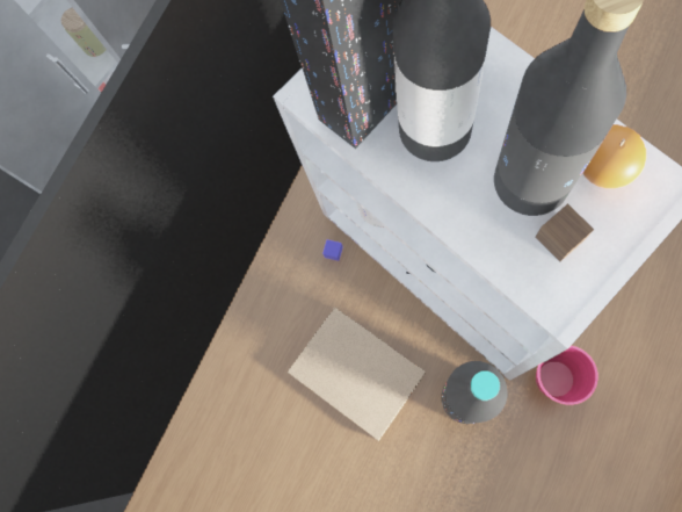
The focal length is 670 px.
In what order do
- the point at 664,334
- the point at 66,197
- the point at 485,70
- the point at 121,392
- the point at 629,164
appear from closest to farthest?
the point at 629,164 < the point at 485,70 < the point at 66,197 < the point at 664,334 < the point at 121,392

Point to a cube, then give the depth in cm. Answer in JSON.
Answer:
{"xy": [564, 232], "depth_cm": 62.0}

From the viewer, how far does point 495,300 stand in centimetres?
77.8

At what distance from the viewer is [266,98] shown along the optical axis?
1.40m

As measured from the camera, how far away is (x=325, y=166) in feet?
2.77

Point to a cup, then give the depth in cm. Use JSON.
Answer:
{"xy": [567, 376], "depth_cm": 101.0}

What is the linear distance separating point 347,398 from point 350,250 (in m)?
0.24

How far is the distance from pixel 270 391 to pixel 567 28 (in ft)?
2.61

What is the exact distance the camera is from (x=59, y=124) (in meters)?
1.60

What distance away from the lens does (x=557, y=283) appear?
25.33 inches

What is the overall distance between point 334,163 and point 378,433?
41.4 centimetres

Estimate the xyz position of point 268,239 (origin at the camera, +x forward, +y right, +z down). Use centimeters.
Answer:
(112.1, -12.1, -2.7)

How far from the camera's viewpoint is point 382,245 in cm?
94.6

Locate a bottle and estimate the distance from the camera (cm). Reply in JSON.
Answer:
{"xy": [470, 394], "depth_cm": 77.6}

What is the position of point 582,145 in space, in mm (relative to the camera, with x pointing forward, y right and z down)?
(500, 181, -83)

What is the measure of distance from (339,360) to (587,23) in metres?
0.71

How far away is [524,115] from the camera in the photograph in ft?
1.65

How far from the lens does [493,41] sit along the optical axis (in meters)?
0.71

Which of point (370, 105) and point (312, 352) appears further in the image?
point (312, 352)

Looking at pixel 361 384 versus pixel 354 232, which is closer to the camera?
pixel 361 384
